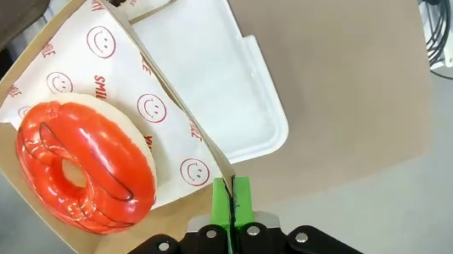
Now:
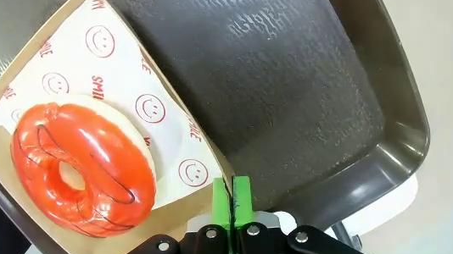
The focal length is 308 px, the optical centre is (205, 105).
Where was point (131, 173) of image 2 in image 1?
moved
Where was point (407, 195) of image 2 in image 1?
[275, 133]
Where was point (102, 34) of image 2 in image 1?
moved
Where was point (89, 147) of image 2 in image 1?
moved
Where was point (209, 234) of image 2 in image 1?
on the gripper
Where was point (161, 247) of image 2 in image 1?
on the gripper
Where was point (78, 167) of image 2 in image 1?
moved
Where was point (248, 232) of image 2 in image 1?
on the gripper
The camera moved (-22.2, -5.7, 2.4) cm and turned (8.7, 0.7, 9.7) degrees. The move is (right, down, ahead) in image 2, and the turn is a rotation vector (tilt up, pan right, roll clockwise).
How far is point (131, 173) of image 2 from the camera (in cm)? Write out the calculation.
Match in image 1: it moved, so can't triangulate
Depth by eye: about 14.1 cm
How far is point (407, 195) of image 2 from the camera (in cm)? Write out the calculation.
Match in image 1: (275, 133)
Lens distortion: too large to triangulate
Depth by eye: about 41.4 cm
